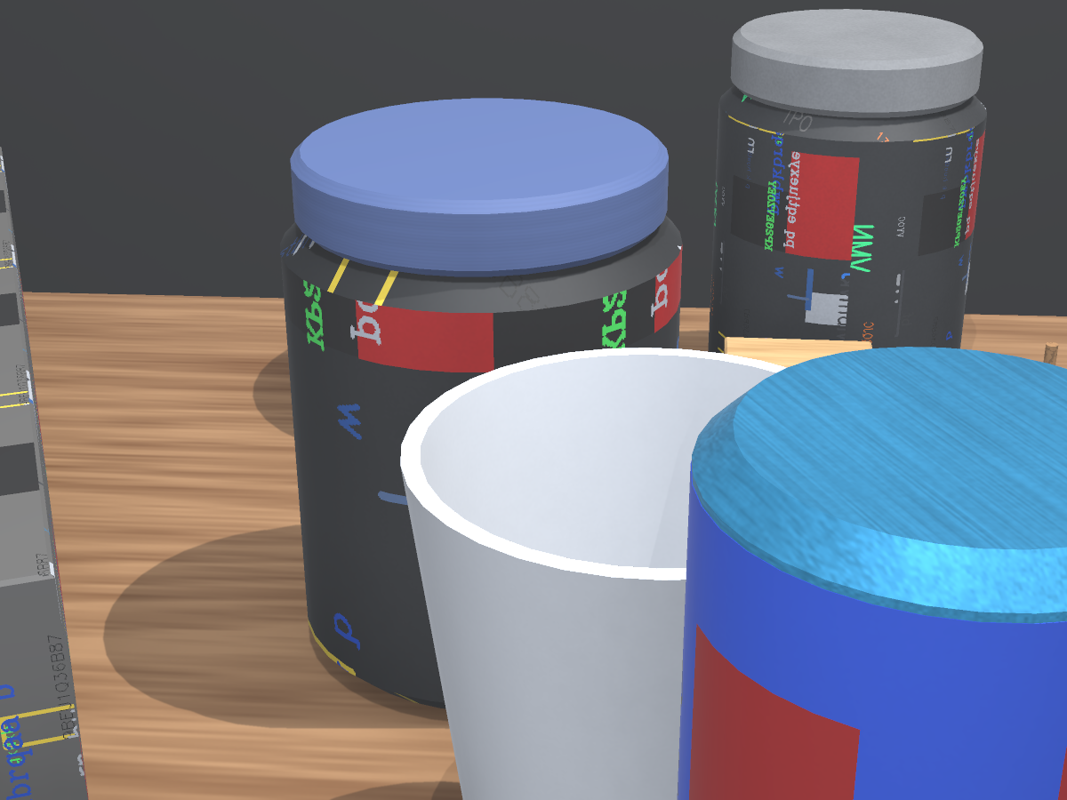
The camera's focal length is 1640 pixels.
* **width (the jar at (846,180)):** 7.1 centimetres
